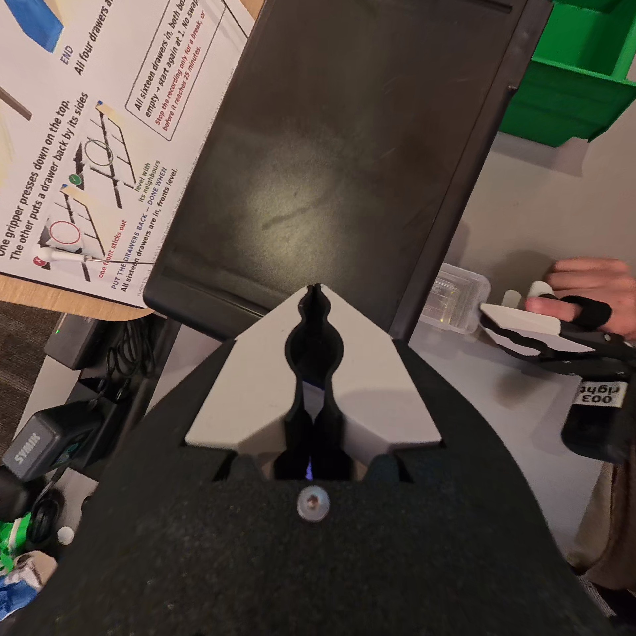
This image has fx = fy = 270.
In this image, the depth of the spot at (421, 85) is roughly 152 millimeters.
The distance between the lens and the spot at (280, 144) is 159 millimeters.
Along the optical axis, the spot at (162, 307) is offset behind the spot at (233, 529) by 119 millimeters.
Along the camera's viewing axis, the spot at (246, 237) is 159 millimeters out.
Looking at the spot at (41, 344) and the spot at (290, 546), the camera sits closer to the spot at (290, 546).
In the real scene, the spot at (162, 307) and the spot at (290, 546) are separated by 158 millimeters, point to point.
A straight line from the spot at (421, 85) to the spot at (246, 237) would be 132 millimeters long.
